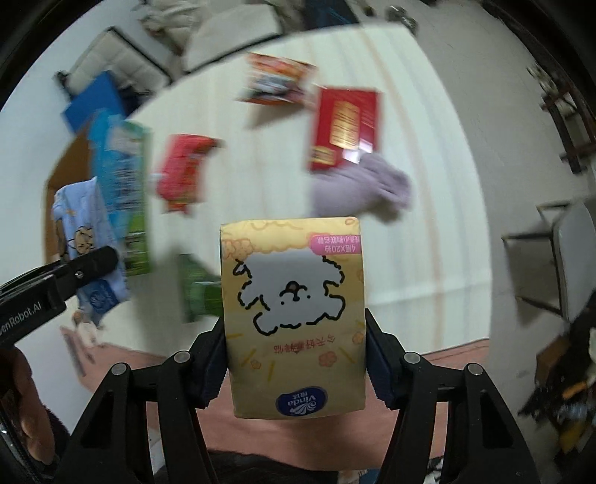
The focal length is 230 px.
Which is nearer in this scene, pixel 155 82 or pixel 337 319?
pixel 337 319

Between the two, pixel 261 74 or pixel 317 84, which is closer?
pixel 261 74

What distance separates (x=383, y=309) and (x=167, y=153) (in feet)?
1.213

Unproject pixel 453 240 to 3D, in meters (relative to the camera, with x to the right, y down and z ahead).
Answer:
(0.170, -0.013, 0.207)

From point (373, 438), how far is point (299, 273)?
0.314 m

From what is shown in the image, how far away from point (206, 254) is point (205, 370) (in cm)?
23.0

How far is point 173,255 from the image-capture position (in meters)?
0.294

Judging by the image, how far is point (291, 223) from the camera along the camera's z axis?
0.098 m

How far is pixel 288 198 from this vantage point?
0.251m

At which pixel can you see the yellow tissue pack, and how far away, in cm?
(294, 313), 9.3 cm

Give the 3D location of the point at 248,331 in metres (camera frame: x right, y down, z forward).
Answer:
(-0.020, 0.034, 0.092)

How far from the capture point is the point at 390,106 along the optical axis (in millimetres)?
215

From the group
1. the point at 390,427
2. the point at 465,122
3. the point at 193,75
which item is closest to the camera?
the point at 465,122

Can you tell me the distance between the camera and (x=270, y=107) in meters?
0.250

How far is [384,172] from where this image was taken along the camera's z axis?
0.222m

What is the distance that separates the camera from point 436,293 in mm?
213

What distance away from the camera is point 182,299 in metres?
0.293

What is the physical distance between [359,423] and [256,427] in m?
0.158
